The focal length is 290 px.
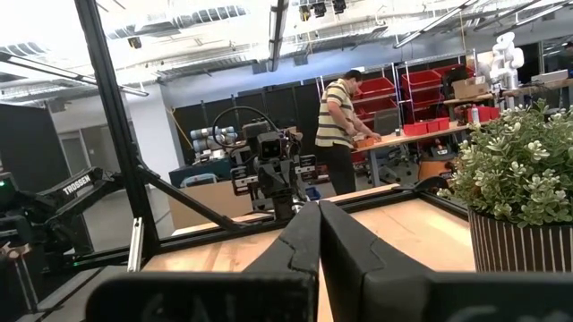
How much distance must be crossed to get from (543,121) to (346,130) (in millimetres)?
2412

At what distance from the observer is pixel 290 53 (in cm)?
461.8

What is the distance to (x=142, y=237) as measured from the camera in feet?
2.318

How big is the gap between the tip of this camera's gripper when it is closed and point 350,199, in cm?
72.9

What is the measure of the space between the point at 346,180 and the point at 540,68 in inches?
152.71

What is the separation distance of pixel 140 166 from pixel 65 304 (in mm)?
2568

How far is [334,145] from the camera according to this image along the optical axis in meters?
2.720

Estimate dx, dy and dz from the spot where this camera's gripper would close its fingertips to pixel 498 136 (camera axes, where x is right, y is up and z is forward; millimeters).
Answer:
(224, 48, 211)

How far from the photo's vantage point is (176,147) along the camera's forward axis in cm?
436.3

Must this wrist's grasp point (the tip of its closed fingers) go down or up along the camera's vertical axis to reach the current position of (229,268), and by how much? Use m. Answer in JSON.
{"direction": "down", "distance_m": 0.199}

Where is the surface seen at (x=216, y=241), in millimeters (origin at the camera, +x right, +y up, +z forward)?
(-187, -204, 757)

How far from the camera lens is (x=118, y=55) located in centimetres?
387.6

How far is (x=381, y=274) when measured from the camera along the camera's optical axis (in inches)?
2.19

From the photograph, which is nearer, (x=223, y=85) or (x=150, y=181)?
(x=150, y=181)

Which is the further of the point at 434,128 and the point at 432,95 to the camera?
the point at 432,95

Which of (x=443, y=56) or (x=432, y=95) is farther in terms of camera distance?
(x=443, y=56)

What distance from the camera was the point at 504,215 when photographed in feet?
1.042

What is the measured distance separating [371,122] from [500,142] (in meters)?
3.582

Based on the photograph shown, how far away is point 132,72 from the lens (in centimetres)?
424.8

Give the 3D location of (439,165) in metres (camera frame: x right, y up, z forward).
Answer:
(1.622, -0.032, 3.098)

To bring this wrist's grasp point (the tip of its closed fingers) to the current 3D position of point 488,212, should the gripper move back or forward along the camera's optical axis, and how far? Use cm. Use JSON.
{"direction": "forward", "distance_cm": 23.0}

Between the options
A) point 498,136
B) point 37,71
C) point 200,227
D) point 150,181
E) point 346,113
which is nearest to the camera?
point 498,136

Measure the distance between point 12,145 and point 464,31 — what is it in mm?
6055

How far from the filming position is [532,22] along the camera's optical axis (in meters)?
4.314

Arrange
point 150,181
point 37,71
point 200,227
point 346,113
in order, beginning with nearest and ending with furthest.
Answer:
point 150,181
point 200,227
point 346,113
point 37,71

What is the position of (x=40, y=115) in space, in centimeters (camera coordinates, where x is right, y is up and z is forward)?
(-272.7, 52.1, 316.4)

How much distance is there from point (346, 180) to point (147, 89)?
3.454m
